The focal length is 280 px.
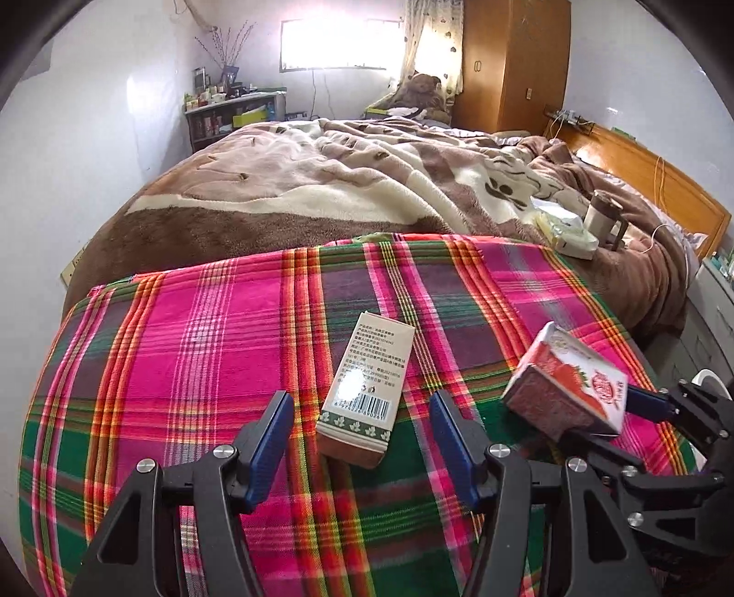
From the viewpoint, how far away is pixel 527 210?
21.04 inches

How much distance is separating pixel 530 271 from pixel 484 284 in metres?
0.07

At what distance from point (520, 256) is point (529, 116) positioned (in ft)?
6.28

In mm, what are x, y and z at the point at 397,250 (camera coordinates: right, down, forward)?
(28, -61, 232)

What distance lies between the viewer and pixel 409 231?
0.39 meters

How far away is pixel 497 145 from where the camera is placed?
1.09 m

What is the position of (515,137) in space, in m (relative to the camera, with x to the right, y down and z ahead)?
(0.976, -1.199, 1.339)

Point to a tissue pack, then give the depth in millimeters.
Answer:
(566,231), 398 millimeters

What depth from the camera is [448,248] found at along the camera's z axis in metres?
0.24

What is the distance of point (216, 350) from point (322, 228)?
0.27 meters

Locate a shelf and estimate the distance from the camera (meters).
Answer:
(233, 115), 1.521 meters

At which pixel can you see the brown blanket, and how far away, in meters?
(320,184), 0.495 meters

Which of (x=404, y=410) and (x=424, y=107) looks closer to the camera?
(x=404, y=410)

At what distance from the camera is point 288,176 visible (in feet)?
1.66

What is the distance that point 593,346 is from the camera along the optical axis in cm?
17.8

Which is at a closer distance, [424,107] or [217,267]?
[217,267]

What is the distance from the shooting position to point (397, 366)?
5.10 inches

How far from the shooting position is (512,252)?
0.25 metres

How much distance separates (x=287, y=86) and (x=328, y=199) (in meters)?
2.15

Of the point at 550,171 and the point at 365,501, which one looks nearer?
the point at 365,501

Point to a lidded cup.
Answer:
(604, 216)

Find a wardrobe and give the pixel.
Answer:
[513,64]
